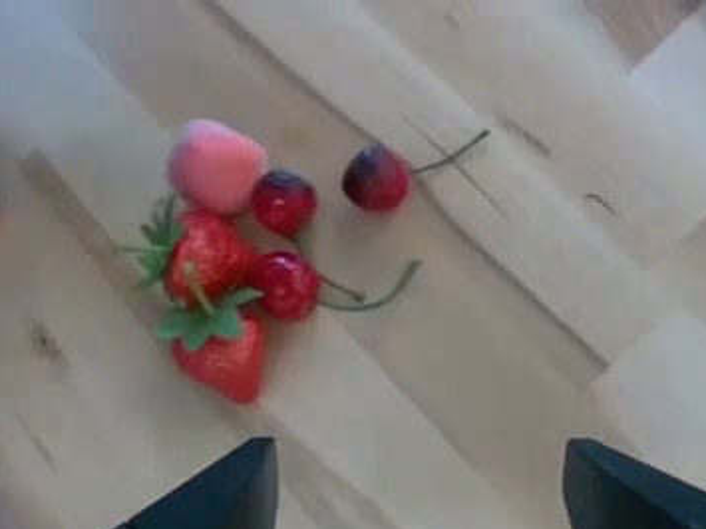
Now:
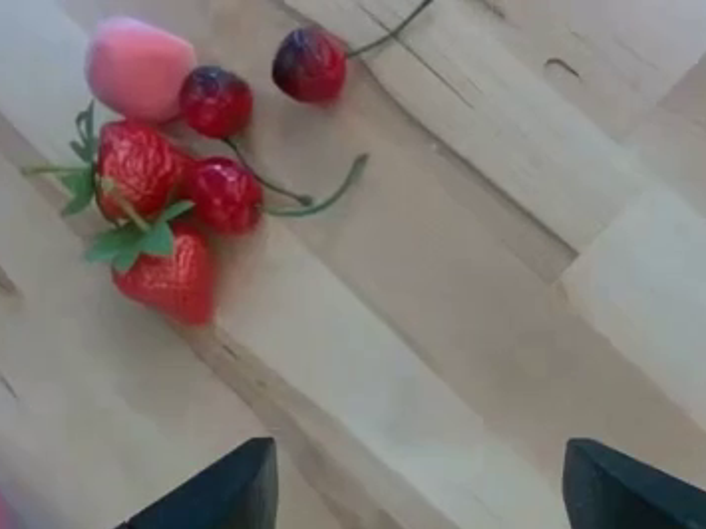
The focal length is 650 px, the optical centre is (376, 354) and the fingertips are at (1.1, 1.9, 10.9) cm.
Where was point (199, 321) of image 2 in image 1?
[246, 401]
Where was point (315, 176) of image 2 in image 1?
[370, 276]
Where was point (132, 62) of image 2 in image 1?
[213, 161]
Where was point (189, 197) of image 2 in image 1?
[255, 286]
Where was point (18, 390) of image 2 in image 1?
[54, 455]
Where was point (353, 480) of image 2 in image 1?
out of view
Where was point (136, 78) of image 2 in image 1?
[215, 175]
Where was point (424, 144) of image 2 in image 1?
[471, 256]
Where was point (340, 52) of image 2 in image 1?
[404, 169]
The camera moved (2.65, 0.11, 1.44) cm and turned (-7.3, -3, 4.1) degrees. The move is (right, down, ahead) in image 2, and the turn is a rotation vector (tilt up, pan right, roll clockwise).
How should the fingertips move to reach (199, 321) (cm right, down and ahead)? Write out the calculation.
Match in image 1: (246, 401)
Lens distortion: small
With the camera's turn undone = (246, 401) rotated by (7.3, 3, -4.1) degrees = (282, 326)
Shift in x = 282 - 199 = 83 px
Pixels from centre = 282 - 376 = -94 px
Depth = (focal length * move right - pixels from centre * move ahead) / shift = (650 * 2.65 - (-94) * 1.44) / 83 = (1722.5 - (-135.36)) / 83 = 1857.86 / 83 = 22.4 cm
Right of the camera = (x - centre x) * depth / focal length = (199 - 376) * 22.4 / 650 = -6.1 cm
Down from the camera = (y - centre y) * depth / focal length = (321 - 354) * 22.4 / 650 = -1.1 cm
Offset = (right, down, depth) - fingertips = (-6.1, -1.1, 22.4) - (1.1, 1.9, 10.9) = (-7.2, -3.0, 11.5) cm
Would the fingertips close on that exact spot? no
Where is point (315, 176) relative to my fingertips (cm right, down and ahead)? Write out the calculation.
Match in image 1: (370, 276)
Lens distortion: small
With the camera's turn undone = (370, 276) rotated by (7.3, 3, -4.1) degrees = (396, 190)
Shift in x = 396 - 315 = 81 px
Pixels from centre = 396 - 376 = 20 px
Depth = (focal length * move right - pixels from centre * move ahead) / shift = (650 * 2.65 - 20 * 1.44) / 81 = (1722.5 - 28.8) / 81 = 1693.7 / 81 = 20.9 cm
Right of the camera = (x - centre x) * depth / focal length = (315 - 376) * 20.9 / 650 = -2.0 cm
Down from the camera = (y - centre y) * depth / focal length = (176 - 354) * 20.9 / 650 = -5.7 cm
Offset = (right, down, depth) - fingertips = (-2.0, -5.7, 20.9) - (1.1, 1.9, 10.9) = (-3.1, -7.6, 10.0) cm
Would the fingertips close on that exact spot? no
